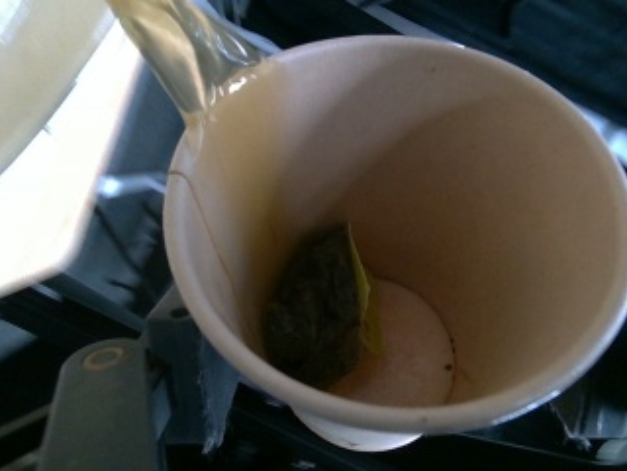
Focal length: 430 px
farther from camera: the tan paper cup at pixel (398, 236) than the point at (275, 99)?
Yes
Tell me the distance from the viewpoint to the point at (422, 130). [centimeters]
~9.6 centimeters
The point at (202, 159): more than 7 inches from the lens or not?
No
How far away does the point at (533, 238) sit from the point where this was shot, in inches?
~3.4 inches
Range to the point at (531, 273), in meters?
~0.086 meters
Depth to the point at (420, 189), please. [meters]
~0.115 meters
